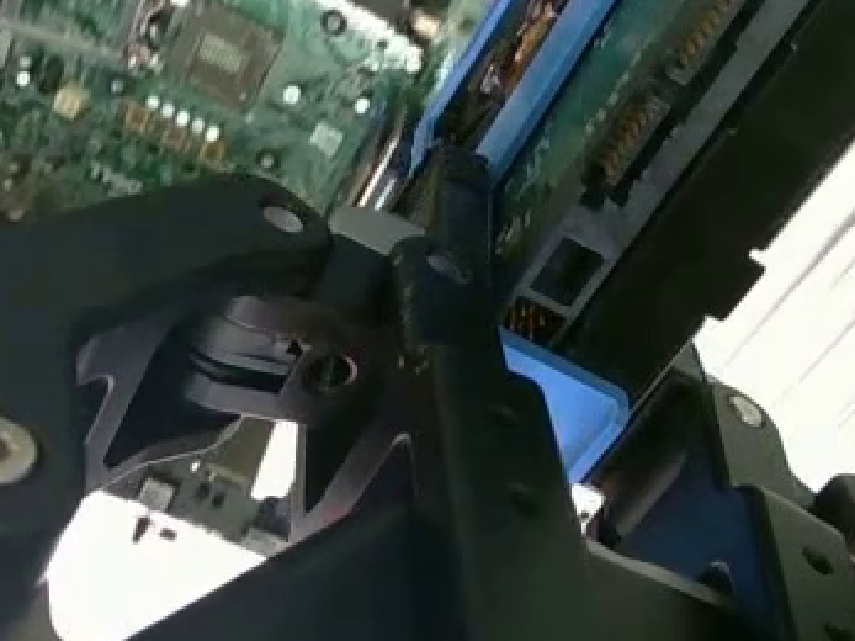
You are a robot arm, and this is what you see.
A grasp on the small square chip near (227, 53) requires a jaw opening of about 4.0 cm.
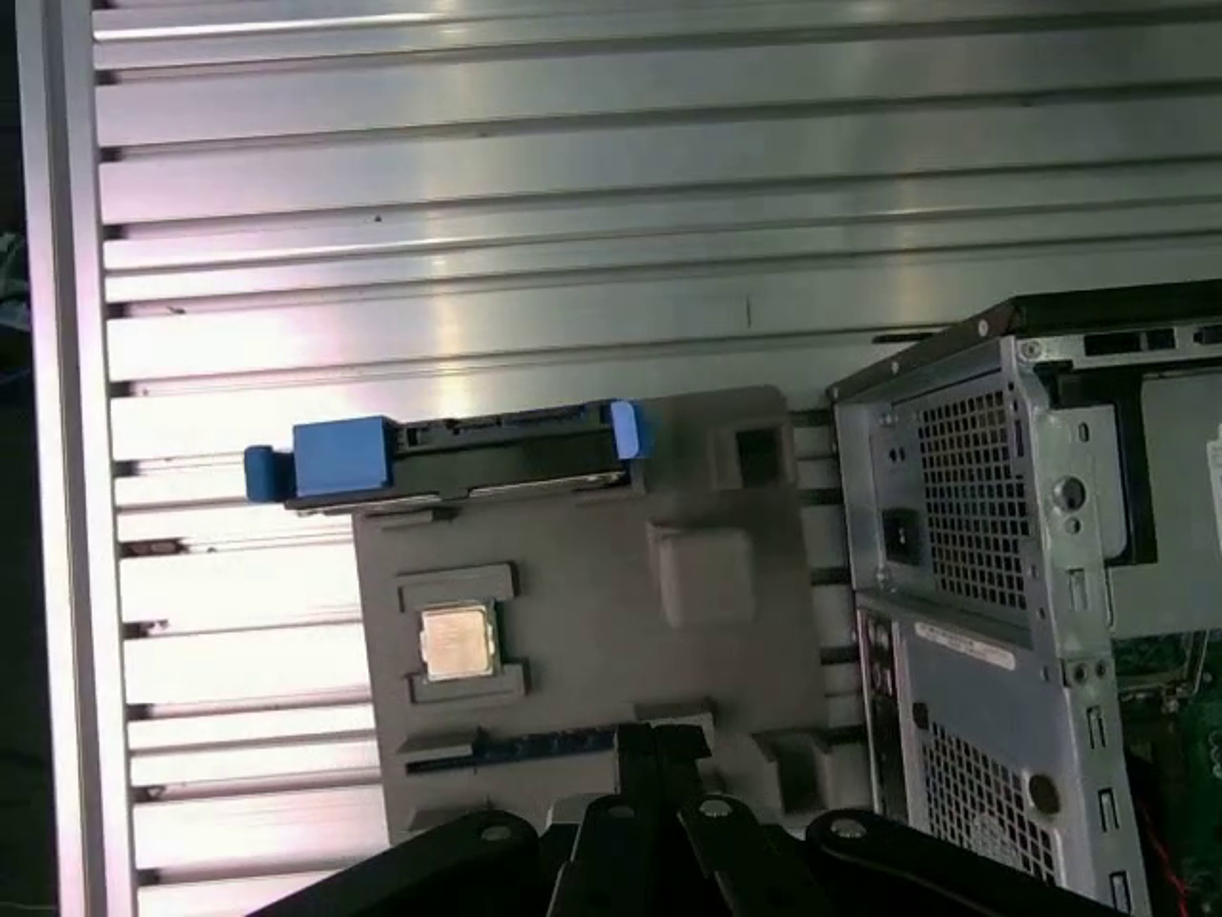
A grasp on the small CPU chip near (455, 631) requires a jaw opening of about 3.5 cm.
